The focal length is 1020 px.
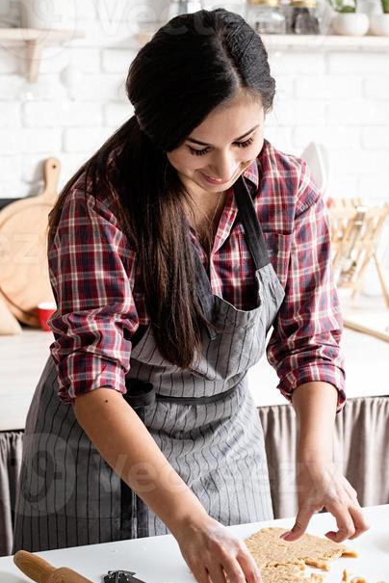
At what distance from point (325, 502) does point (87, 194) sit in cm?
59

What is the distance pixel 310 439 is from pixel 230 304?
0.29 metres

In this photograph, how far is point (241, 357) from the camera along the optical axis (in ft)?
5.73

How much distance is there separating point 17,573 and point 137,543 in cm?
19

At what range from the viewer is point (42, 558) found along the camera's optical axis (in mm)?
1450

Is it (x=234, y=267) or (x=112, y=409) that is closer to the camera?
(x=112, y=409)

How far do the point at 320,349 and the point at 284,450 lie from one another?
92cm

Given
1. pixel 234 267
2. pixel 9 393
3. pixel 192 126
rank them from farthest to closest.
pixel 9 393 → pixel 234 267 → pixel 192 126

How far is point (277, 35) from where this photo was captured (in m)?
3.05

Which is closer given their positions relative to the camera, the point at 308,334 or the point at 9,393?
the point at 308,334

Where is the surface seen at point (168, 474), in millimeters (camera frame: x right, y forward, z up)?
(-34, 1359, -241)

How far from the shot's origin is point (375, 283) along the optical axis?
11.2 ft

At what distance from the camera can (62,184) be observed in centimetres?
305

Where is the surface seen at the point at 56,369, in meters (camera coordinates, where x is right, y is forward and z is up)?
(-0.25, 1.83, -0.14)

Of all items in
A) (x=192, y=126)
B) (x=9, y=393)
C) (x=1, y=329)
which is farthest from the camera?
(x=1, y=329)

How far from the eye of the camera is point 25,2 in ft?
9.39

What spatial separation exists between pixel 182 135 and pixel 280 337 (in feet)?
1.58

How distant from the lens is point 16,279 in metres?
2.99

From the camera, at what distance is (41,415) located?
1847mm

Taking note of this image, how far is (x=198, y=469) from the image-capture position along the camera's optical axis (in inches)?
70.0

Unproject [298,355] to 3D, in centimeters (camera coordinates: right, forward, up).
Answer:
(18, 172, -11)

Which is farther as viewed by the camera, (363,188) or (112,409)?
(363,188)

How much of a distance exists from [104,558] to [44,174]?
1765mm
